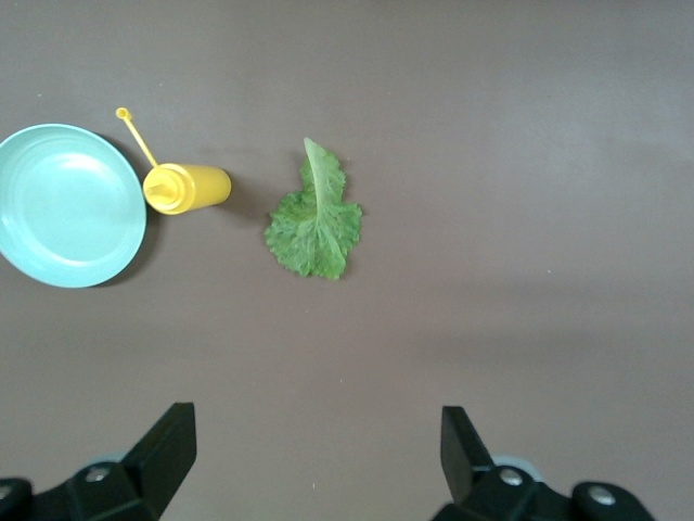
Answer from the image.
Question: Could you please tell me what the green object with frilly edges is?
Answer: A lettuce leaf

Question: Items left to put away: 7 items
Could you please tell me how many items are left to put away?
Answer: There are 7 items left to put away.

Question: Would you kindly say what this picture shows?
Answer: It shows a turquoise plate, a yellow squeeze bottle and a green lettuce leaf on a plain greyish-brown surface, with black gripper fingers at the bottom edge.

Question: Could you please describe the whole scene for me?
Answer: A plain greyish-brown surface holds a round turquoise plate at the left, with a yellow squeeze bottle lying beside it and a ruffled lettuce leaf a little further right. Two black gripper fingers reach in from the bottom corners, and the right side of the surface is mostly empty.

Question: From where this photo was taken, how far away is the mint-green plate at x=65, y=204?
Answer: 523 millimeters.

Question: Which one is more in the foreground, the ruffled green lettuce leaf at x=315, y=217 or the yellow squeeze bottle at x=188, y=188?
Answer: The yellow squeeze bottle.

